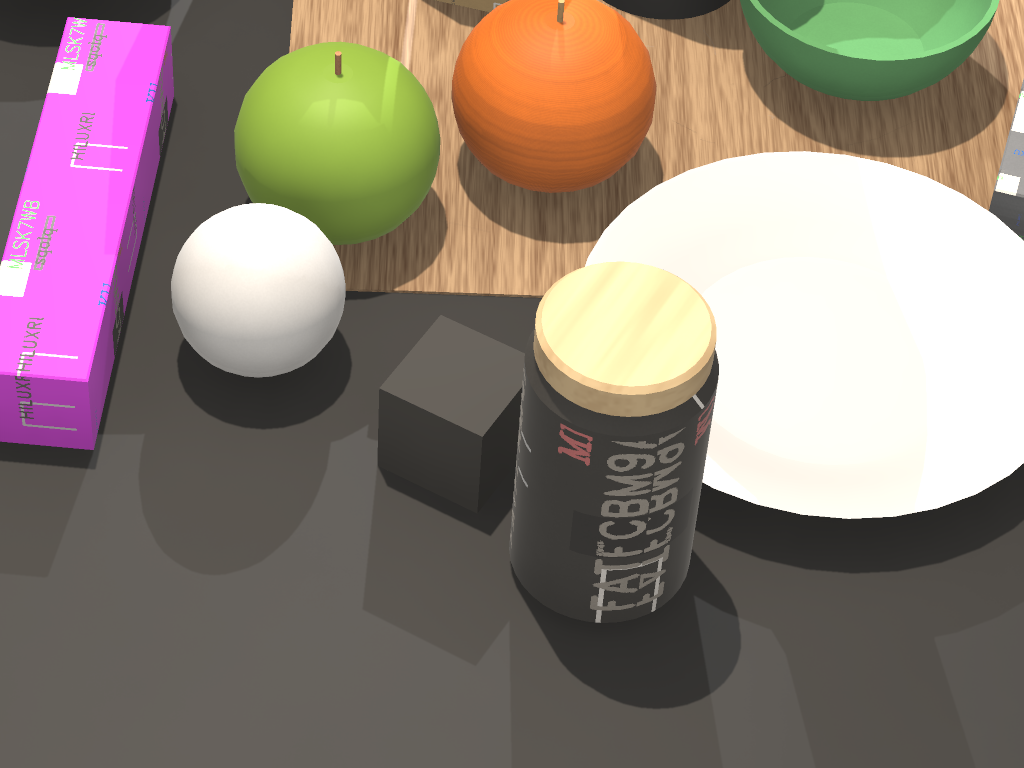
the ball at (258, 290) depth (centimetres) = 107.6
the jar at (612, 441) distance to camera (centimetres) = 97.2
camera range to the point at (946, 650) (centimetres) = 105.3
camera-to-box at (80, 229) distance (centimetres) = 111.7
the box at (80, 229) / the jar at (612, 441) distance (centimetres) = 25.9
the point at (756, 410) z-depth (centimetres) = 111.9
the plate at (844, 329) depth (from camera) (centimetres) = 115.0
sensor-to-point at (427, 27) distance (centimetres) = 126.4
